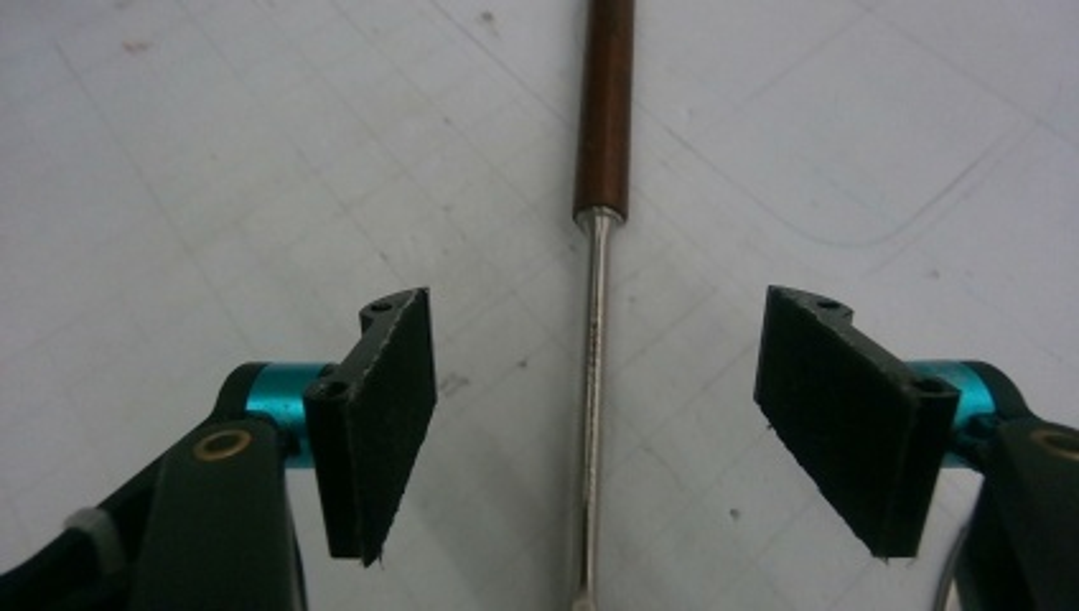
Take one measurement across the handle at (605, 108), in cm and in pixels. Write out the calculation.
True size ≈ 1.6 cm
Opposite edges: (582, 108), (630, 110)
Size in pixels = √((630 - 582)² + (110 - 108)²) = 48 px
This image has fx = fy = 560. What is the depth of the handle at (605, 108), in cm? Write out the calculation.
Depth = focal length · true size / size in pixels = 560 · 1.6 / 48 = 18.7 cm
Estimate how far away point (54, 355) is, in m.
0.164
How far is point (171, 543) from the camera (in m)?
0.050
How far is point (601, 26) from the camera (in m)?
0.196
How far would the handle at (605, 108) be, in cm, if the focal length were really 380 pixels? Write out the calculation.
Depth = focal length · true size / size in pixels = 380 · 1.6 / 48 = 12.7 cm
